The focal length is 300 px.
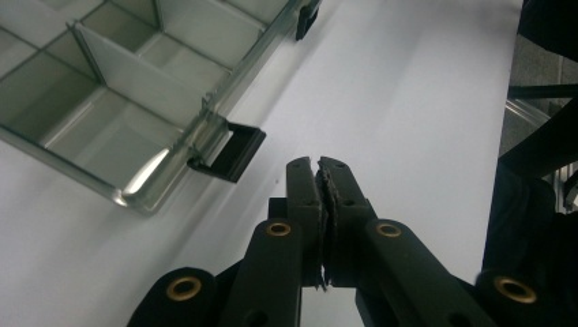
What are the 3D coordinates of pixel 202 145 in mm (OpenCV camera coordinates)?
(-36, -8, 124)

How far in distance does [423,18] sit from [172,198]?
24.4 cm

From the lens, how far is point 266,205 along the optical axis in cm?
15.7

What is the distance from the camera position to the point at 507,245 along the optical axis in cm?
27.2

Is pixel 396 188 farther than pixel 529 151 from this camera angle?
No

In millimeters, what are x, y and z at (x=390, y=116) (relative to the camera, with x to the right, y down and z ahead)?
(69, -32, 201)

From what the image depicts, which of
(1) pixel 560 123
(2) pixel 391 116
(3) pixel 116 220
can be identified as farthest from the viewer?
(1) pixel 560 123

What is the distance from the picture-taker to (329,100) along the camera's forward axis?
193mm

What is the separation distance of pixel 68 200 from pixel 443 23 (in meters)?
0.296

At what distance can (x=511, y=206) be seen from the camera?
292mm

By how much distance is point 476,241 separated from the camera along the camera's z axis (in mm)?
184

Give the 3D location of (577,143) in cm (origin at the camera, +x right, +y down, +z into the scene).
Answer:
(35.2, -2.4, 36.0)

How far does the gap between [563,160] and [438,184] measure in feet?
1.079

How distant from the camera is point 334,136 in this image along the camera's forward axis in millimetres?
183

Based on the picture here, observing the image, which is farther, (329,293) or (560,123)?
(560,123)

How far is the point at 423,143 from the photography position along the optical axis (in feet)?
0.657

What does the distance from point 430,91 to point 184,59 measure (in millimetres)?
173

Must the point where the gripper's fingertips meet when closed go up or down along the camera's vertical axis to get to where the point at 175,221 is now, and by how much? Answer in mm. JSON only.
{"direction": "down", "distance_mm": 21}

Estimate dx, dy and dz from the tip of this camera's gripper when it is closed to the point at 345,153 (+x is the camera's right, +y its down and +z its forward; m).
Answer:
(0.025, -0.014, 0.068)

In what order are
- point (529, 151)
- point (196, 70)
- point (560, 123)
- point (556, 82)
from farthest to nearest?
1. point (556, 82)
2. point (529, 151)
3. point (560, 123)
4. point (196, 70)

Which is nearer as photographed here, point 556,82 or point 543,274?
point 543,274

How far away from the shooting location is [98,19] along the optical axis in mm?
131

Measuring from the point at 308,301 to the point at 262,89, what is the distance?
0.403 feet

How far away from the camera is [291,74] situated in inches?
7.58

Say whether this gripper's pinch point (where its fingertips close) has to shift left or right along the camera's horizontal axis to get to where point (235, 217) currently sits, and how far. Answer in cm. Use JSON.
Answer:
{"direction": "left", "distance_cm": 3.7}

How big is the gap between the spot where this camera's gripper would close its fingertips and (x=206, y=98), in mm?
56

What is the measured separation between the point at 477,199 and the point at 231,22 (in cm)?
18.8
